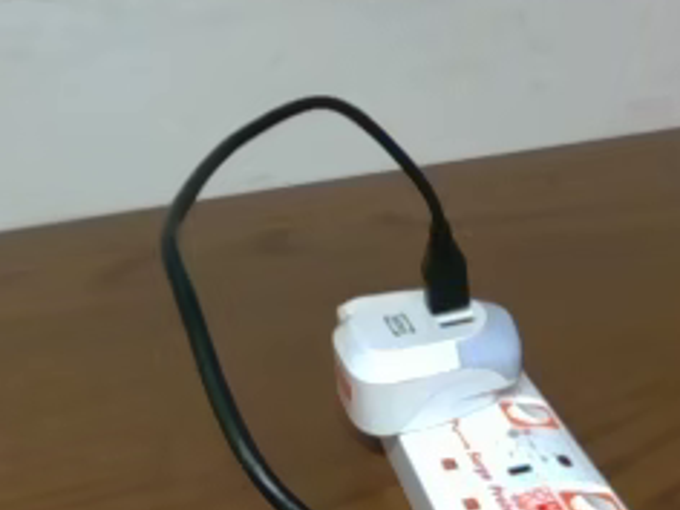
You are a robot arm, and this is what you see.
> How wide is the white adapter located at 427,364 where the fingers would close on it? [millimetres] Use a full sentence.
The estimated width of the white adapter located at 427,364 is 68 mm.
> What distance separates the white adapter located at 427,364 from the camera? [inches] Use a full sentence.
In this image, the depth of the white adapter located at 427,364 is roughly 13.4 in.
